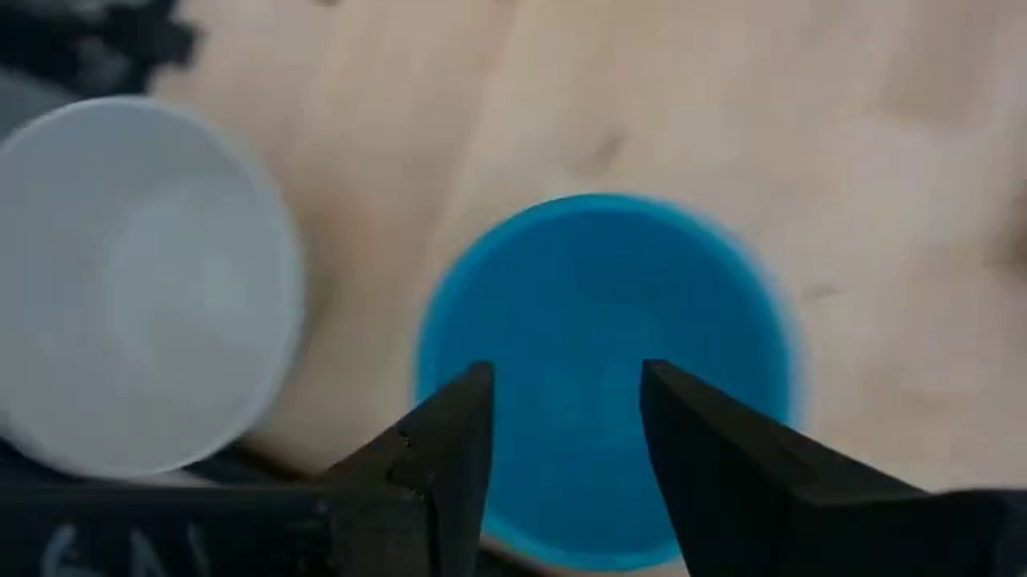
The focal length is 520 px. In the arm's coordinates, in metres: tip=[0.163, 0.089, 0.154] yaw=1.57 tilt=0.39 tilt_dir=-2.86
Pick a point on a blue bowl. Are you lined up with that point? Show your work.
Blue bowl: at (604, 282)
Spot straight below the gripper: (572, 332)
Offset right in the picture ≈ 0.016 m
Offset up in the picture ≈ 0.025 m
Picture right, in the arm's axes = (cos(yaw), sin(yaw)) = (cos(1.57), sin(1.57)) = (0.001, 1.000)
Picture up, in the arm's axes = (-sin(yaw), cos(yaw)) = (-1.000, 0.001)
Move = offset right × picture right + offset up × picture up = 0.016 × (0.001, 1.000) + 0.025 × (-1.000, 0.001) = (-0.025, 0.016) m
Goal = tip + move = (0.163, 0.089) + (-0.025, 0.016) = (0.138, 0.105) m
Distance to move = √((-0.025)² + 0.016²) = 0.030 m
Lined up (within 0.02 m)? 0.030 ≥ 0.02, so no
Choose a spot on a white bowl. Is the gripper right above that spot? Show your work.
White bowl: at (151, 263)
Spot straight below the gripper: (572, 332)
Offset right in the picture ≈ -0.241 m
Offset up in the picture ≈ 0.038 m
Picture right, in the arm's axes = (cos(yaw), sin(yaw)) = (cos(1.57), sin(1.57)) = (0.001, 1.000)
Picture up, in the arm's axes = (-sin(yaw), cos(yaw)) = (-1.000, 0.001)
Move = offset right × picture right + offset up × picture up = -0.241 × (0.001, 1.000) + 0.038 × (-1.000, 0.001) = (-0.038, -0.241) m
Goal = tip + move = (0.163, 0.089) + (-0.038, -0.241) = (0.125, -0.152) m
Distance to move = √((-0.038)² + (-0.241)²) = 0.244 m
Lined up (within 0.02 m)? 0.244 ≥ 0.02, so no
